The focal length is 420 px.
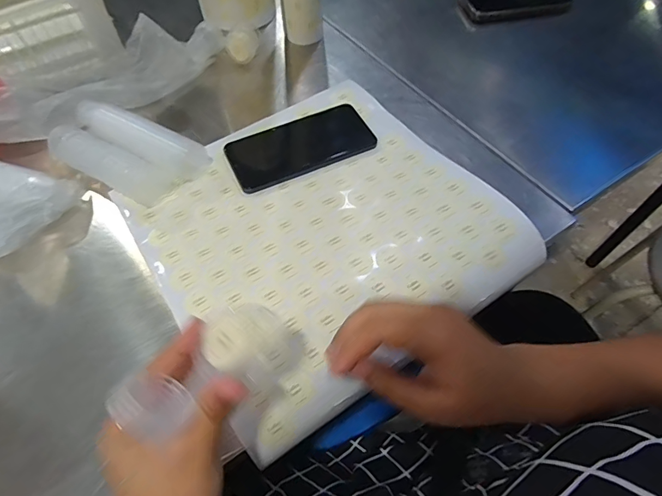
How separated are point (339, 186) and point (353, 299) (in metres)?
0.136

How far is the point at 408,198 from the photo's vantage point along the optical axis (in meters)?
0.424

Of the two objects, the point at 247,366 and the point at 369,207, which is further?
the point at 369,207

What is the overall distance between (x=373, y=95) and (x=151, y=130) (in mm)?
263

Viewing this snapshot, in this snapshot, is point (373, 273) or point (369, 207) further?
point (369, 207)

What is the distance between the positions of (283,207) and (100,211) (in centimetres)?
20.2

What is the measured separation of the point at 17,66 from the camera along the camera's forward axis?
48.2 centimetres

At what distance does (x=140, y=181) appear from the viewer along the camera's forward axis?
1.402ft

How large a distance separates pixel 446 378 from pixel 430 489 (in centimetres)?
20.6

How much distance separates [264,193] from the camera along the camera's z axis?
0.445 metres

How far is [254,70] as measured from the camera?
57.0 centimetres

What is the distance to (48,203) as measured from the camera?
0.405 metres

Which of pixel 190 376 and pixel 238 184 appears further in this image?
pixel 238 184

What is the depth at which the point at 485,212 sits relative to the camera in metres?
0.409

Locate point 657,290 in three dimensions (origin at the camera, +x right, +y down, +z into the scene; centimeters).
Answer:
(57.6, 7.5, 75.8)

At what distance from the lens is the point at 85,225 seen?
0.440 meters

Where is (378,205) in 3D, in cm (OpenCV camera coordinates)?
(4.7, -4.2, 42.0)

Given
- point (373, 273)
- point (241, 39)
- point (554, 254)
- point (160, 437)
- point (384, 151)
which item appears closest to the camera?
point (160, 437)

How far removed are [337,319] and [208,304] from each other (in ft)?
0.369

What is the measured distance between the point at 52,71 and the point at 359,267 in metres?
0.452

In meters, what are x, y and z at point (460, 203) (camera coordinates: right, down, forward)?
(0.126, -0.043, 0.414)

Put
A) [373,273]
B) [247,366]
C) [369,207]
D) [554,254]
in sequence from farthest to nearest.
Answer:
[554,254]
[369,207]
[373,273]
[247,366]

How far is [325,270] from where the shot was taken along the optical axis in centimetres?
37.7
